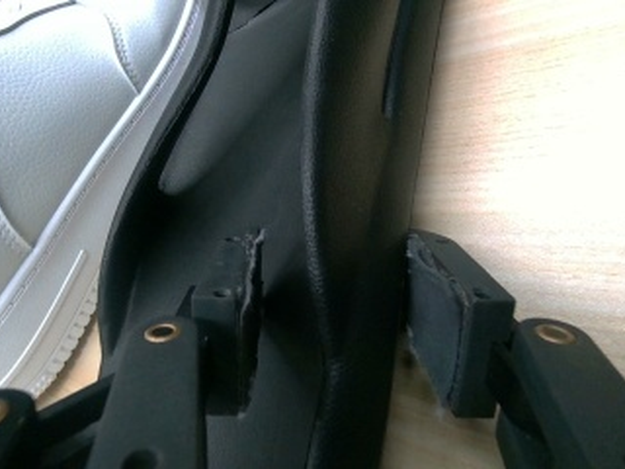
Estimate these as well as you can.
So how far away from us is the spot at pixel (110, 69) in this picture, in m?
0.179 metres
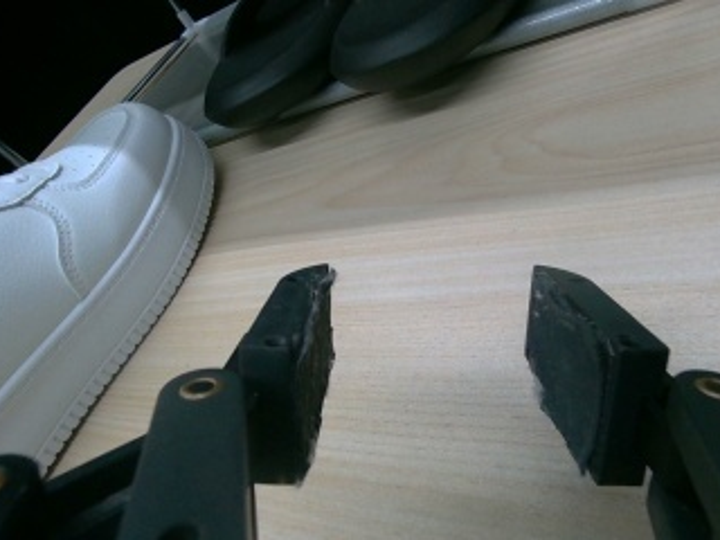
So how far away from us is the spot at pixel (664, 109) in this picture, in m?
0.153 metres
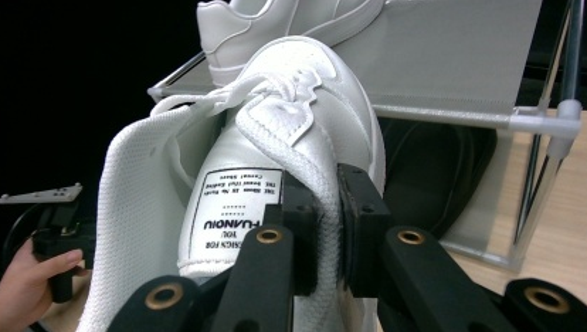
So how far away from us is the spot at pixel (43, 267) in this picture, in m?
0.388 metres
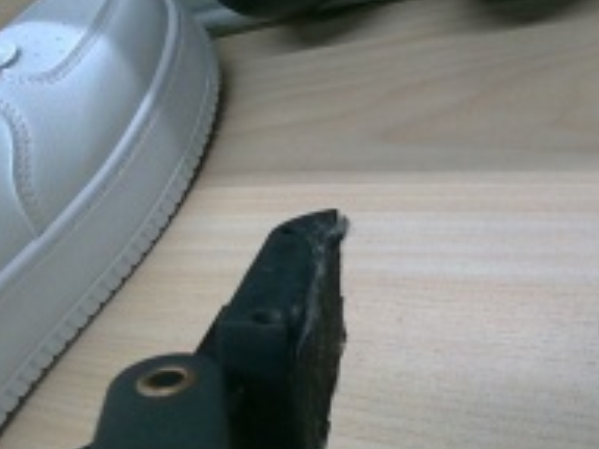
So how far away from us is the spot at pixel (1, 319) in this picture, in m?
0.213 metres
